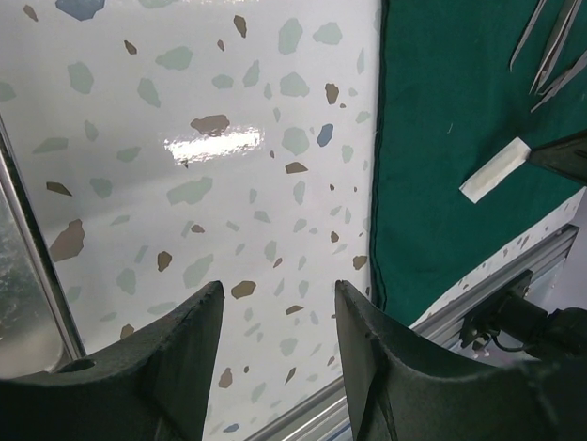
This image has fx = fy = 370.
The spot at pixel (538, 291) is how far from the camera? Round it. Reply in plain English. Maybe 74 cm.
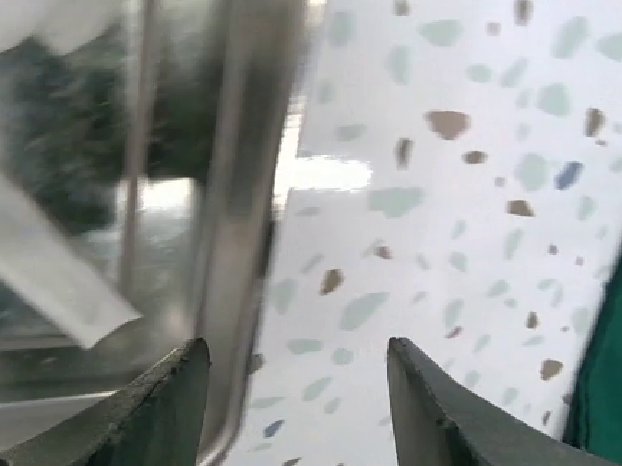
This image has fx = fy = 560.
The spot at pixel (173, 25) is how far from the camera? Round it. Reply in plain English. Maybe 17 cm.
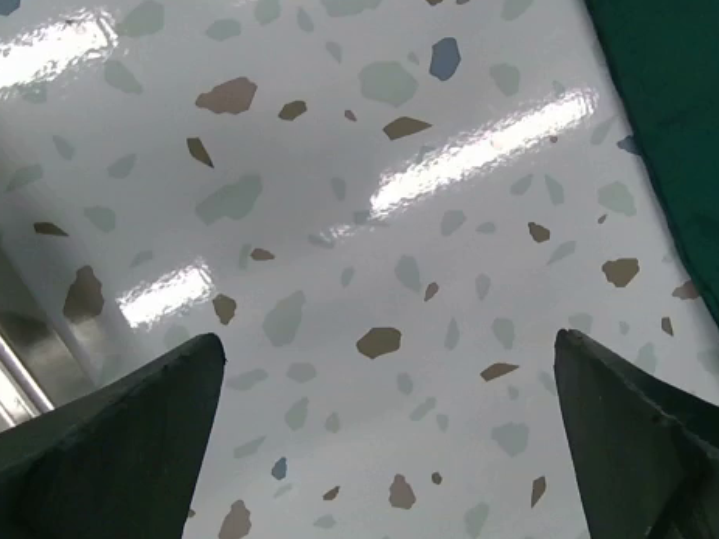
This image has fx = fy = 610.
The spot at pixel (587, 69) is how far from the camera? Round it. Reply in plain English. Maybe 23 cm.
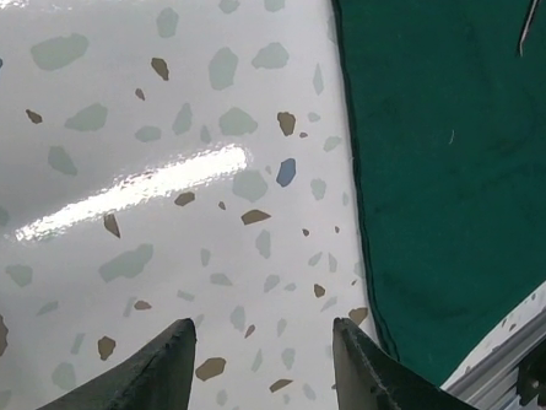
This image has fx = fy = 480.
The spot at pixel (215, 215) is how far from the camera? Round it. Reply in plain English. Maybe 24 cm.
